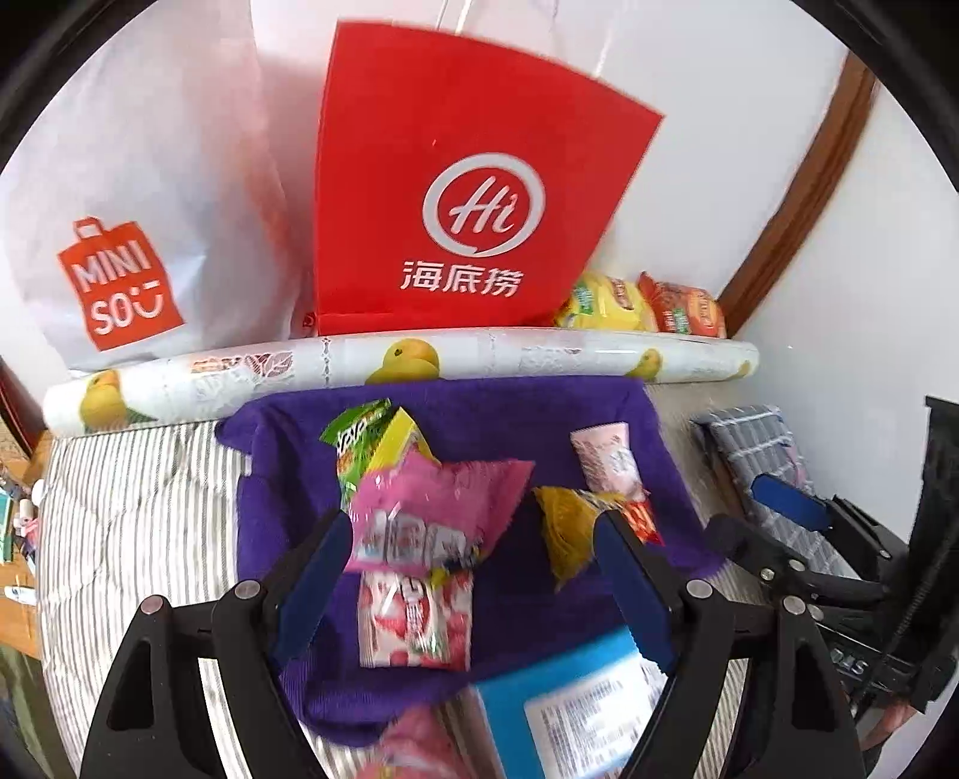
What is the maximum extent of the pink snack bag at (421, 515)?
0.094 m

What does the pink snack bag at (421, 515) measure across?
0.058 m

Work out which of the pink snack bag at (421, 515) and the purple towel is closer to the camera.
The pink snack bag

